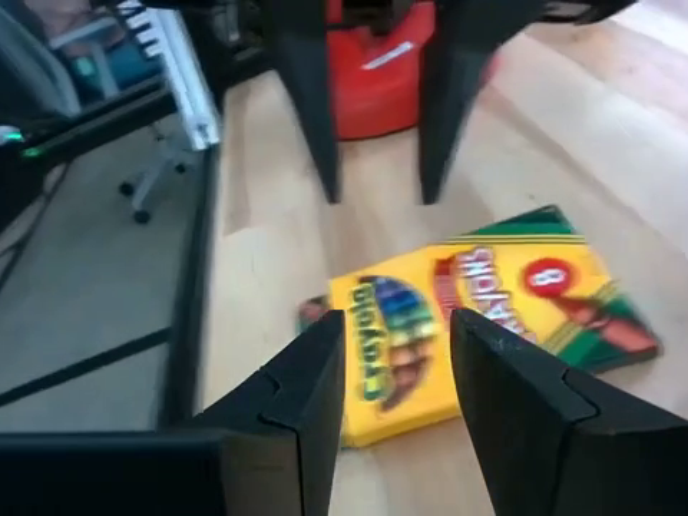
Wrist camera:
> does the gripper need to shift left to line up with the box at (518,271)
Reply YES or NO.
NO
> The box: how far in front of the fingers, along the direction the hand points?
0.065 metres
